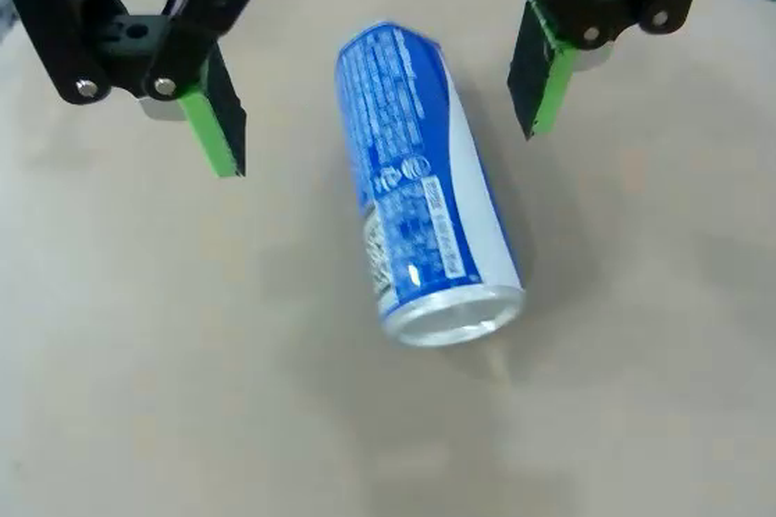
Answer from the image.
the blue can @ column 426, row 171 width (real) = 49 mm.
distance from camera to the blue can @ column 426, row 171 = 175 mm.
